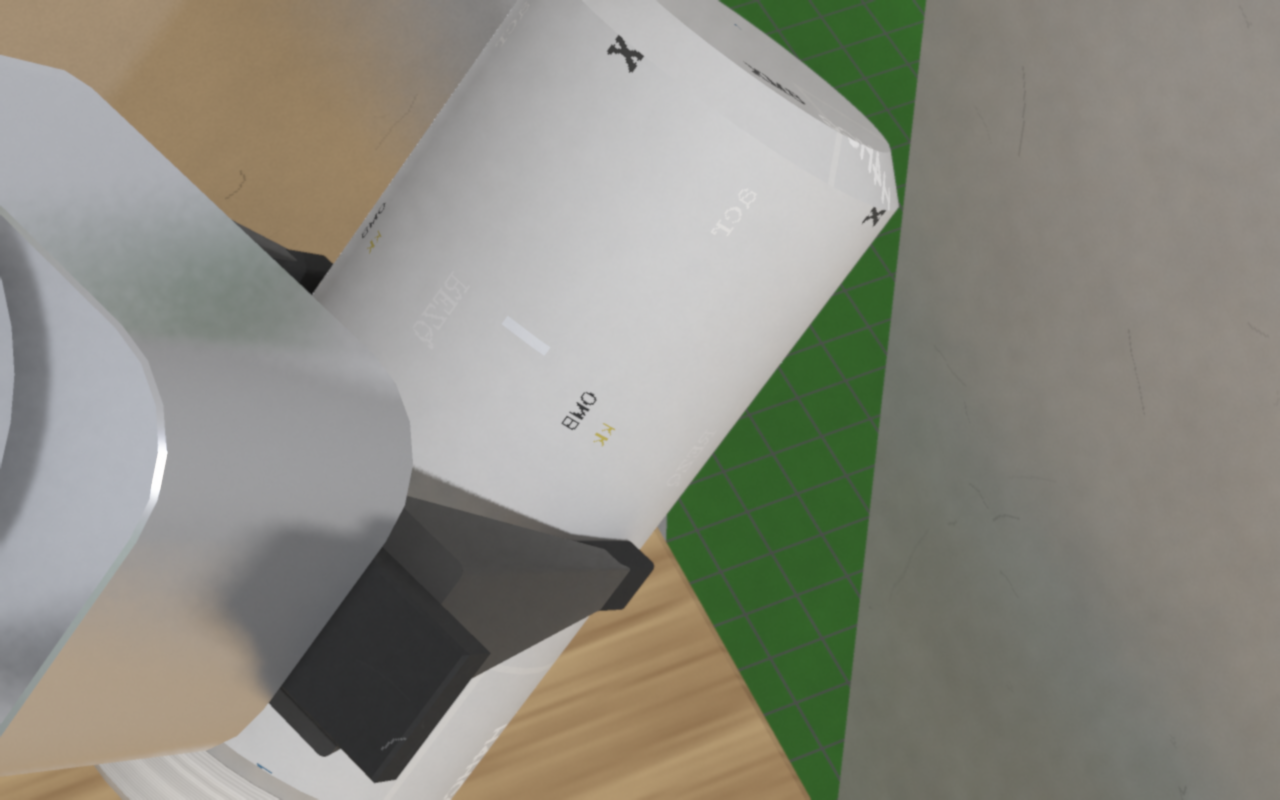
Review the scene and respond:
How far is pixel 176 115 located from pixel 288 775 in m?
0.239

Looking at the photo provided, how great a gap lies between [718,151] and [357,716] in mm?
100

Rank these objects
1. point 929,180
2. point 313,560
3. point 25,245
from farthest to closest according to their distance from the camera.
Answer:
point 929,180 > point 313,560 > point 25,245

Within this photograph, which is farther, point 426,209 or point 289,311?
point 426,209

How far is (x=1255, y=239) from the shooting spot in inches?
23.49

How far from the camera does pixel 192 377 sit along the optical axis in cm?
28.3

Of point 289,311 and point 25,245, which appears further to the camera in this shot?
point 289,311

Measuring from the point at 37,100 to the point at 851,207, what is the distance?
12.0 centimetres

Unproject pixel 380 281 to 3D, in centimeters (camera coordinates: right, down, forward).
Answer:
(-3.7, -1.7, 39.7)

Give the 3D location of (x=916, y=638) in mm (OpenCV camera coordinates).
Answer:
(89, 77, 889)

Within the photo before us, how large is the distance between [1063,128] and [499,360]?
1.020 ft

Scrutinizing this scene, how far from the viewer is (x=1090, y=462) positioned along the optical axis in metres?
0.716

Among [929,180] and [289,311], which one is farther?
[929,180]

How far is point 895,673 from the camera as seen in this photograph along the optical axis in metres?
0.921

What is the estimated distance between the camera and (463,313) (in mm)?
388

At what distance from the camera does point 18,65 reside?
0.331m

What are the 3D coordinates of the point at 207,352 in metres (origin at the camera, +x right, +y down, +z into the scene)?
(-0.045, -0.005, 0.289)

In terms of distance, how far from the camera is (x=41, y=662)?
280 mm

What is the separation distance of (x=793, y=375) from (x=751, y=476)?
0.084 m

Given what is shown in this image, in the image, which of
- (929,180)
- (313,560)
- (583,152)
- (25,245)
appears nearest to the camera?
(25,245)

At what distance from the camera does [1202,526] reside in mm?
667

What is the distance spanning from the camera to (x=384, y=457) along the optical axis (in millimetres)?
313

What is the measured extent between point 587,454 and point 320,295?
0.049 m
